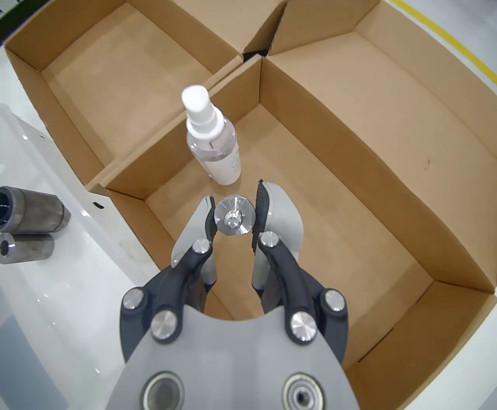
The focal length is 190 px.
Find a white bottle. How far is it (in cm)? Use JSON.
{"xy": [211, 136], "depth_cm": 12.5}
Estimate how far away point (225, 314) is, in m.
0.201
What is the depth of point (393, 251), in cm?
20.8
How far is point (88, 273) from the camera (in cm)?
23.3
